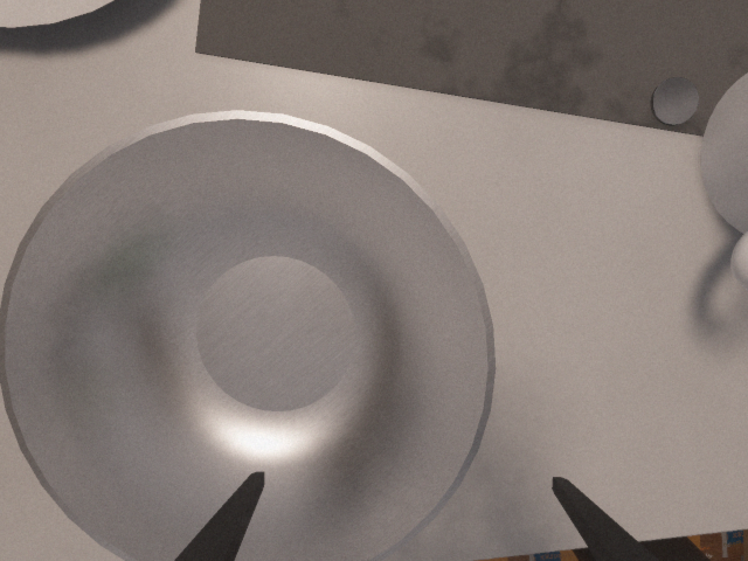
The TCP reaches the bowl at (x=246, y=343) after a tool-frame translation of seventy-three millimetres left, eight millimetres up and one hundred twelve millimetres forward.
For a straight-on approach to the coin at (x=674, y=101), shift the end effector one hundred thirty-one millimetres right and one hundred twenty-four millimetres up.
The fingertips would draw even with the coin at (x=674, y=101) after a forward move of one hundred thirteen millimetres.
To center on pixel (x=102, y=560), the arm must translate left.
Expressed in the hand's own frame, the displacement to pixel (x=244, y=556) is sixty-five millimetres left, seventy-six millimetres down and seventy-one millimetres forward.
